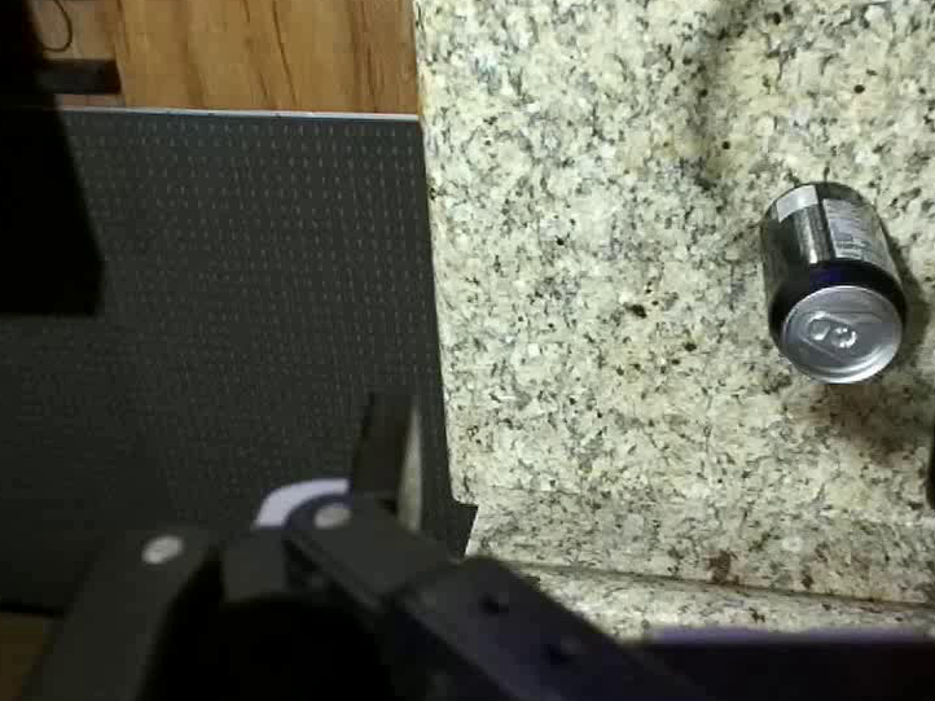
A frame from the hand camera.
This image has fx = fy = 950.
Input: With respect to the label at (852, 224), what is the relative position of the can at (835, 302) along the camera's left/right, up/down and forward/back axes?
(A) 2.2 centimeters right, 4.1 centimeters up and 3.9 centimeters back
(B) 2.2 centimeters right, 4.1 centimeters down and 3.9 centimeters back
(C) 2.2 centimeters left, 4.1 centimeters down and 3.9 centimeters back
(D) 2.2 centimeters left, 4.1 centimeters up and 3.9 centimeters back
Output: C
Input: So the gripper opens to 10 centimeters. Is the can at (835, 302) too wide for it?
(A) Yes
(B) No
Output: B
